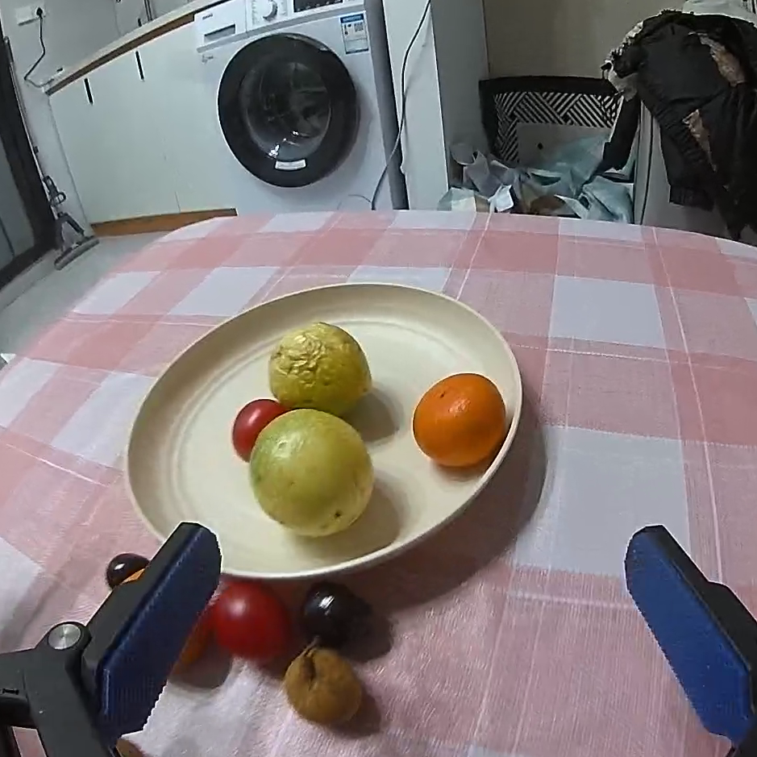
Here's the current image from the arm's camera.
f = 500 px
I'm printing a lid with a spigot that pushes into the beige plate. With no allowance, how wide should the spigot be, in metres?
0.18
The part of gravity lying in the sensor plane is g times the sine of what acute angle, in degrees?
51
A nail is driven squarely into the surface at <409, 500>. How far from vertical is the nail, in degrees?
6
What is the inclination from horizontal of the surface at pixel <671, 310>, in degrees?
0
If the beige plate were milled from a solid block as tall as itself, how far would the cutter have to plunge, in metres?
0.02
